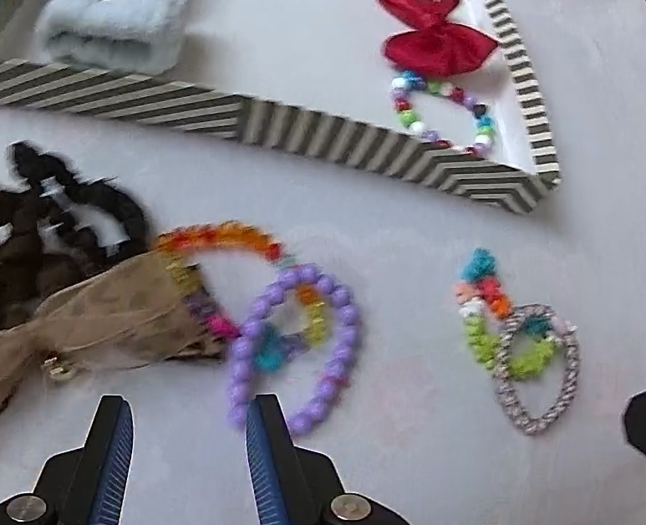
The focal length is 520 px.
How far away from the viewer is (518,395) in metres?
0.250

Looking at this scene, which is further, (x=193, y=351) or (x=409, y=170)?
(x=409, y=170)

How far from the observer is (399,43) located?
31.6 centimetres

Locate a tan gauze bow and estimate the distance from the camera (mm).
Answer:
[41, 348], 168 mm

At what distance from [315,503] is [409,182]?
0.734 feet

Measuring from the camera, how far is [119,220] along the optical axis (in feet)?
0.707

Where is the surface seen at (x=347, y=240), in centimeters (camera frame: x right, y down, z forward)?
(1.2, -1.1, 25.5)

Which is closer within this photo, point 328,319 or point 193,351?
point 193,351

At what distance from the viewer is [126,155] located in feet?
0.784

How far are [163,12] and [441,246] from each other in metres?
0.190

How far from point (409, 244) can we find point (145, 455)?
6.45 inches

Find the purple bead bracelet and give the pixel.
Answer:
(294, 348)

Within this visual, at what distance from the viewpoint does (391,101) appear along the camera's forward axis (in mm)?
308

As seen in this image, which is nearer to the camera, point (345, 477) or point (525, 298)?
point (345, 477)

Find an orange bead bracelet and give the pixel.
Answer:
[220,239]

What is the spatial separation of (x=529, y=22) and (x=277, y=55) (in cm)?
28.1

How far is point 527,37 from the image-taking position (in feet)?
1.347

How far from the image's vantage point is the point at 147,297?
0.185 metres

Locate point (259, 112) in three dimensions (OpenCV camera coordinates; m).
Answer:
(-0.028, -0.072, 0.237)

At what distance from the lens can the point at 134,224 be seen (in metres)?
0.215
